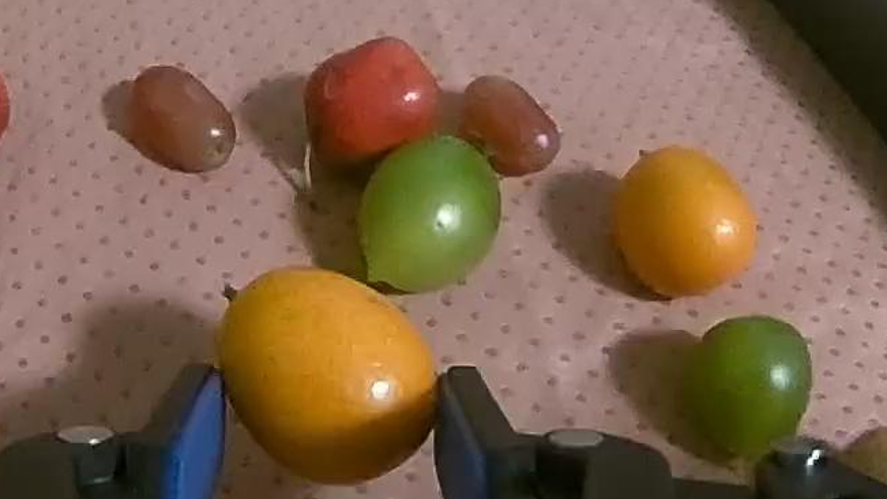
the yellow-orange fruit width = 0.04 m
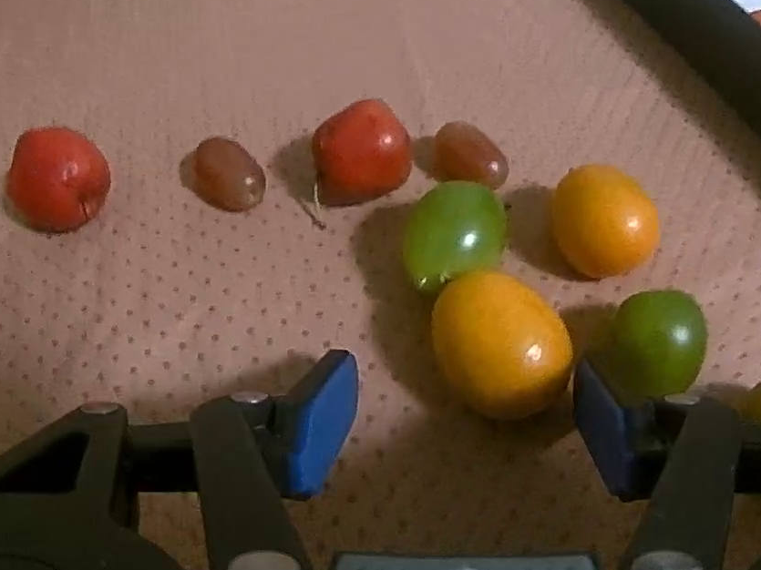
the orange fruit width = 0.03 m
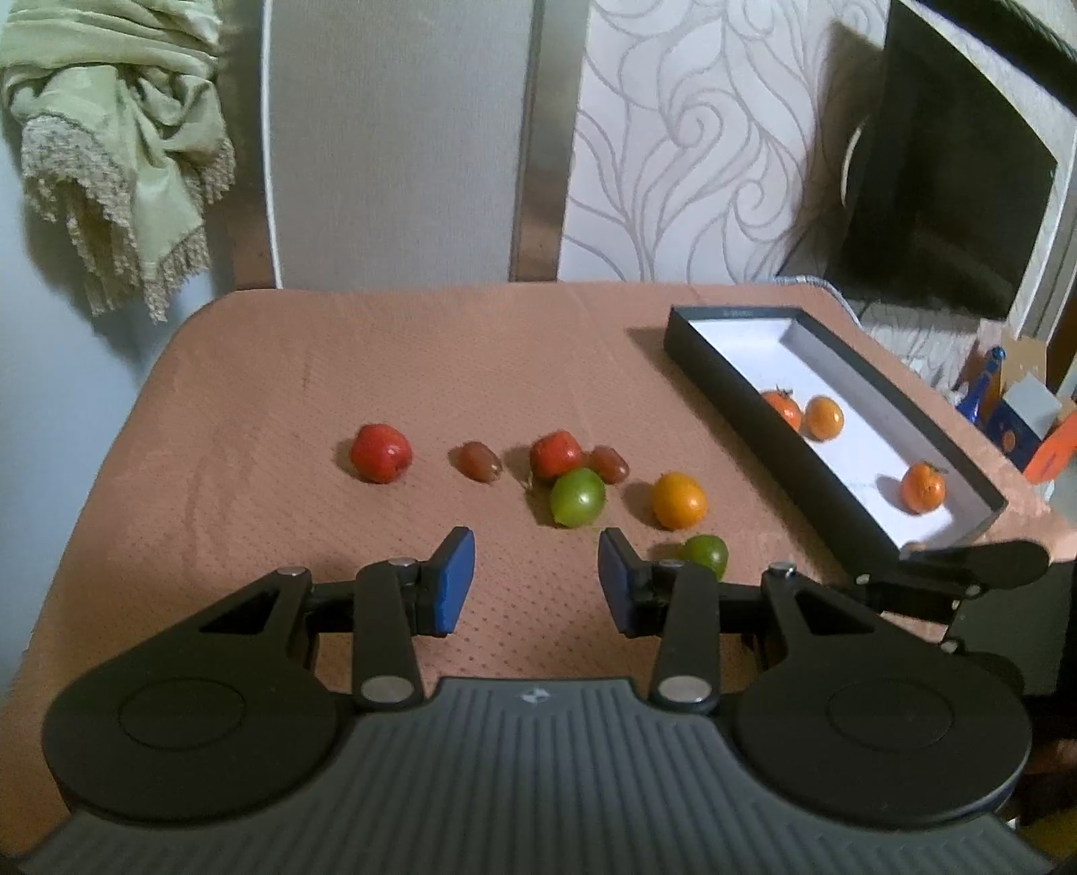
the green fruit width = 0.03 m
